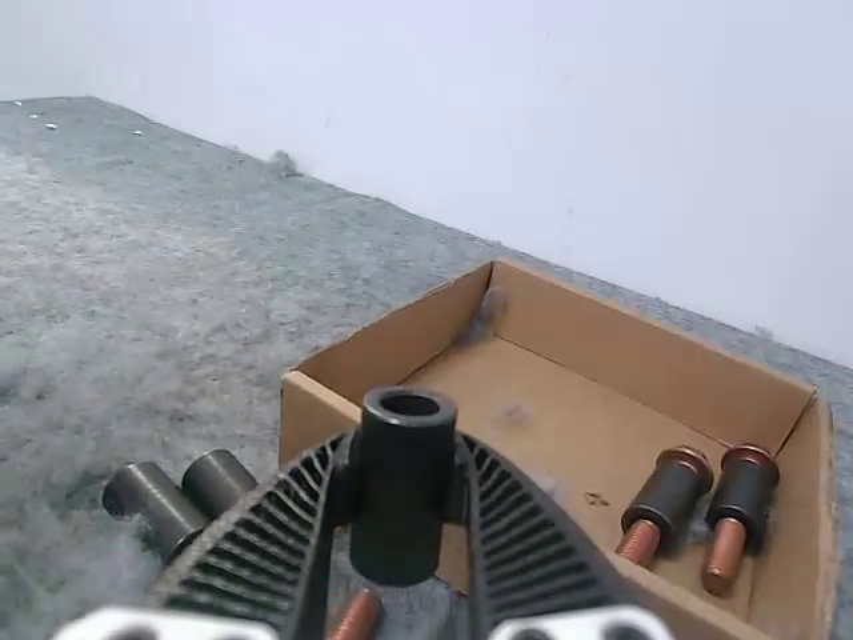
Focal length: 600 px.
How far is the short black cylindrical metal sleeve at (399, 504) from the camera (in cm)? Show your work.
True span ≈ 3.8 cm
Edge pixels: (389, 586), (414, 389)
Span in the image = √((414 - 389)² + (586 - 389)²) = 199 px
Depth = focal length × true span / span in the image = 600 × 3.8 / 199 = 11.5 cm
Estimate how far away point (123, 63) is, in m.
0.556
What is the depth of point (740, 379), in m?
0.254
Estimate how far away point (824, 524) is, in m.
0.171
